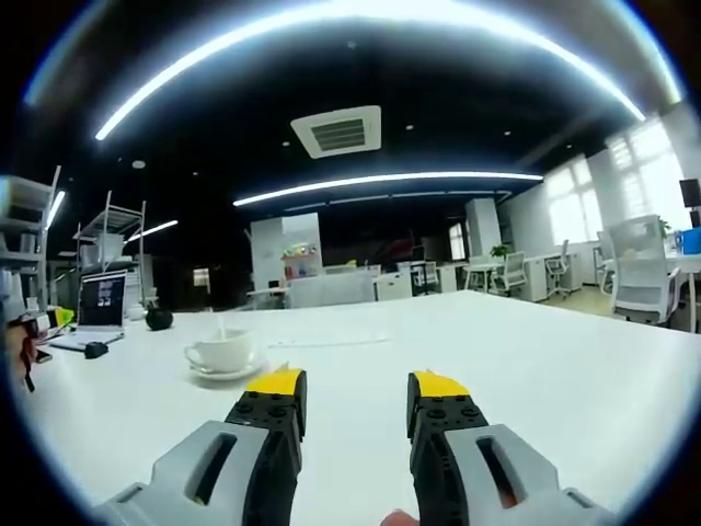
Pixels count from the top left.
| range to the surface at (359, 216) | 5.20 m. |
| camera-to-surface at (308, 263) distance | 4.15 m. |
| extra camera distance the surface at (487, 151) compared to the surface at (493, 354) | 2.70 m. |
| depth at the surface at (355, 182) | 3.99 m. |
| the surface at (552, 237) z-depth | 3.75 m. |
